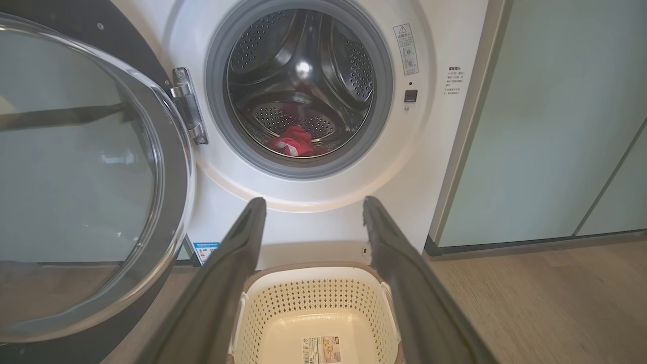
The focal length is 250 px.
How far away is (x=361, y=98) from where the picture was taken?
0.471 m

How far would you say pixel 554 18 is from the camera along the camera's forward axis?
0.378 meters

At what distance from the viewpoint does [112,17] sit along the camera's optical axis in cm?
27.3

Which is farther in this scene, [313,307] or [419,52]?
[313,307]

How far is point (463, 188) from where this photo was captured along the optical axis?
0.552 metres

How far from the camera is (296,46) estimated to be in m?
0.405

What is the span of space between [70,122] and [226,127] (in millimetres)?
292

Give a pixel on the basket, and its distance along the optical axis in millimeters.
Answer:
(313, 298), 582 millimeters

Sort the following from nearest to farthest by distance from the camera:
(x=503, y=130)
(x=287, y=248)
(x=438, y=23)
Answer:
(x=438, y=23), (x=503, y=130), (x=287, y=248)

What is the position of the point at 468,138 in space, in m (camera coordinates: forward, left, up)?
(0.490, -0.294, 0.072)

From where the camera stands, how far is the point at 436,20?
36.8cm

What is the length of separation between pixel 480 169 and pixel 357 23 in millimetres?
392

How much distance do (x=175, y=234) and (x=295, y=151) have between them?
320 mm

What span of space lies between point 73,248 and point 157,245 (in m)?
0.562

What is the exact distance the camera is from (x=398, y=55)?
40.9 centimetres

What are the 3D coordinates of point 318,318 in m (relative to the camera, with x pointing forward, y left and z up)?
(0.582, 0.008, -0.342)

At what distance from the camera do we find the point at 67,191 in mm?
530

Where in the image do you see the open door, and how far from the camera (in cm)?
(86, 176), 50.5 cm

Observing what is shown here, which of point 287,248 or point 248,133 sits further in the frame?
point 287,248
